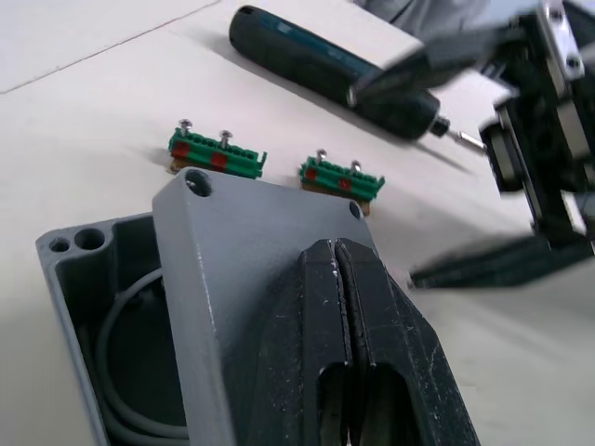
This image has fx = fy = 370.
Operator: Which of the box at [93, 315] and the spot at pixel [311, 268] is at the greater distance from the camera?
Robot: box at [93, 315]
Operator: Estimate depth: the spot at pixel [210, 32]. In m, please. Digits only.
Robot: 0.299
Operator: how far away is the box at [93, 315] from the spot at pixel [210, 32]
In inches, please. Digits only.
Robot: 10.1
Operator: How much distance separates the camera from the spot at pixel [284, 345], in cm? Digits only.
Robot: 6.2
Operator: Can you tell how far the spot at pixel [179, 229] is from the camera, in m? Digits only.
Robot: 0.090
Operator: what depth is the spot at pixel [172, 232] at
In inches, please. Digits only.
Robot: 3.6
